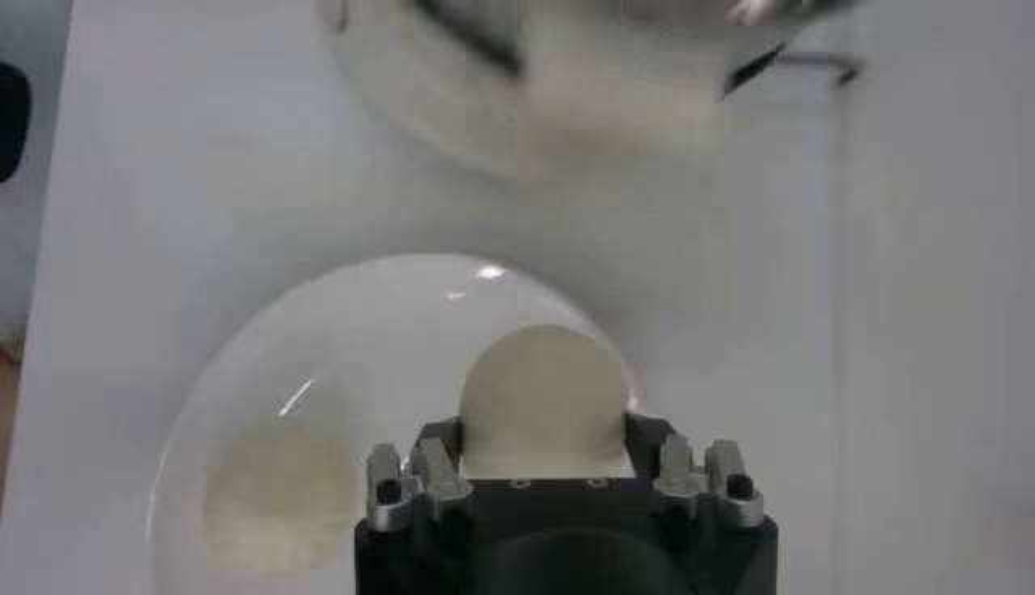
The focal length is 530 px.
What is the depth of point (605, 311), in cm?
40.4
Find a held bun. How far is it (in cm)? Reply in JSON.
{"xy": [542, 400], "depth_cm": 21.7}
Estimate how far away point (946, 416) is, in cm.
39.2
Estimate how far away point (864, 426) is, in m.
0.45
